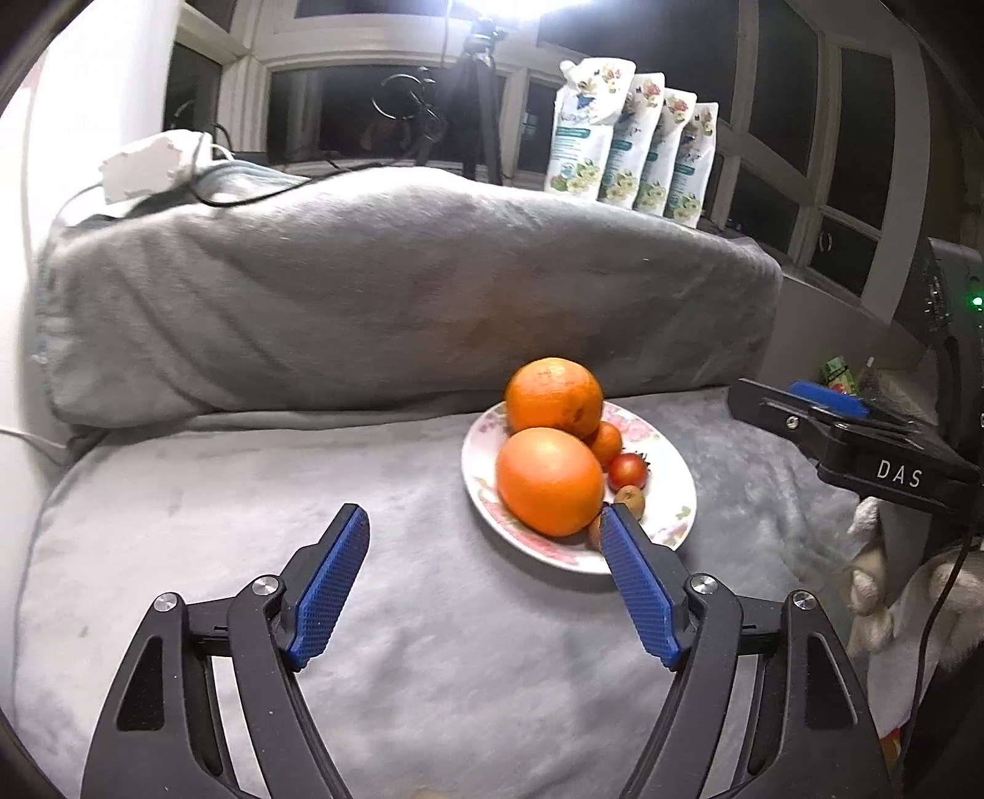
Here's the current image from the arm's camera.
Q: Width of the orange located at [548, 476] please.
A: approx. 74 mm
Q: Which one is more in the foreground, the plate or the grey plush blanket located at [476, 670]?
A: the grey plush blanket
